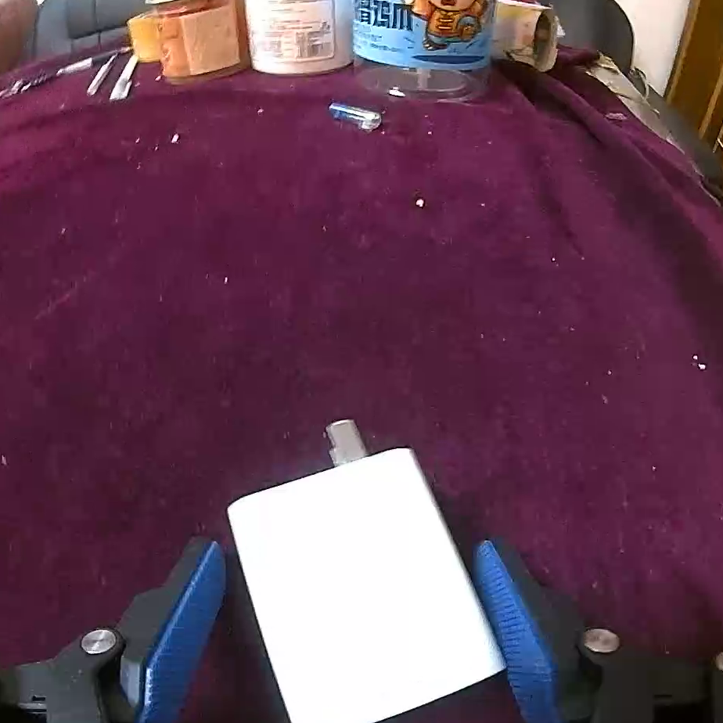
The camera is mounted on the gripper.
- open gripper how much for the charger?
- 0.045 meters
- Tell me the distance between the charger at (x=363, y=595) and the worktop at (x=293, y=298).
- 0.111 meters
